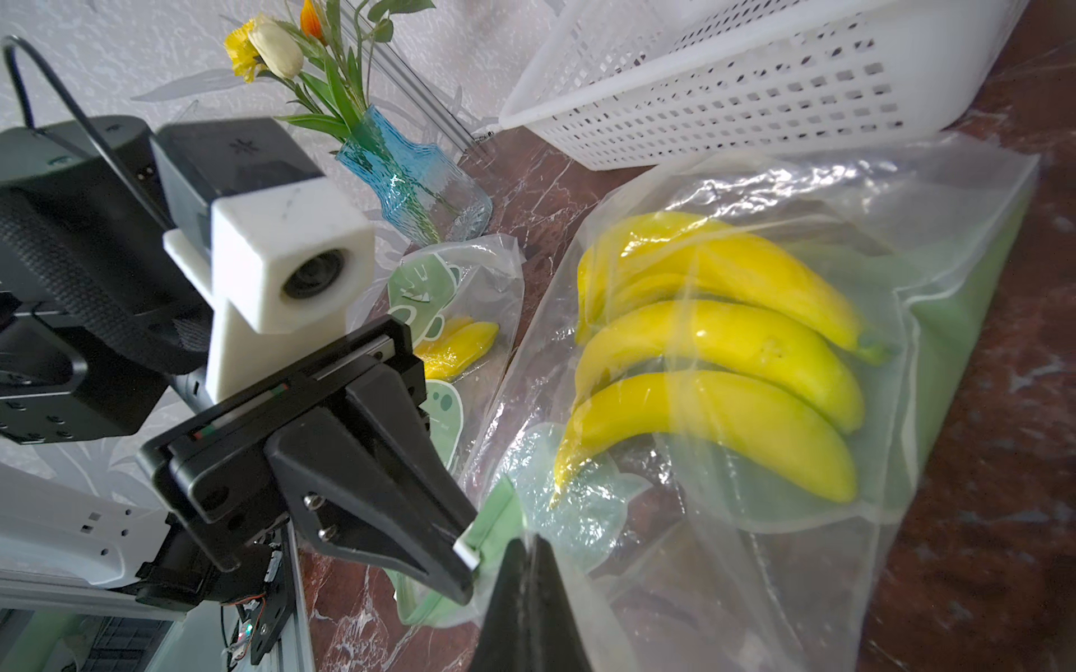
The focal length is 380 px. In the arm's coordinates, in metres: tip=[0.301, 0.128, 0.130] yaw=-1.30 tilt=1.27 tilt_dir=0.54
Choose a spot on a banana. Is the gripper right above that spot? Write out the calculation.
Banana: at (737, 337)
Spot straight below the gripper: (716, 611)
Gap right in the image ≈ 0.054 m
Gap up in the image ≈ 0.090 m
Image right, in the arm's axes = (cos(yaw), sin(yaw)) = (cos(-1.30), sin(-1.30)) = (0.267, -0.964)
Image up, in the arm's axes = (-sin(yaw), cos(yaw)) = (0.964, 0.267)
Move = gap right × image right + gap up × image up = 0.054 × (0.267, -0.964) + 0.090 × (0.964, 0.267) = (0.101, -0.028) m
Goal = tip + move = (0.301, 0.128) + (0.101, -0.028) = (0.402, 0.100) m
Distance to move = √(0.101² + (-0.028)²) = 0.105 m
Lined up (within 0.02 m)? 0.105 ≥ 0.02, so no
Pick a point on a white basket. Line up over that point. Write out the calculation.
White basket: at (652, 80)
Spot straight below the gripper: (716, 611)
Gap right in the image ≈ 0.073 m (measured in the arm's xy plane; from this camera angle, the point appears left of the landing spot)
Gap up in the image ≈ 0.216 m
Image right, in the arm's axes = (cos(yaw), sin(yaw)) = (cos(-1.30), sin(-1.30)) = (0.267, -0.964)
Image up, in the arm's axes = (-sin(yaw), cos(yaw)) = (0.964, 0.267)
Move = gap right × image right + gap up × image up = 0.073 × (0.267, -0.964) + 0.216 × (0.964, 0.267) = (0.228, -0.013) m
Goal = tip + move = (0.301, 0.128) + (0.228, -0.013) = (0.529, 0.115) m
Distance to move = √(0.228² + (-0.013)²) = 0.228 m
Lined up already (within 0.02 m)? 0.228 ≥ 0.02, so no
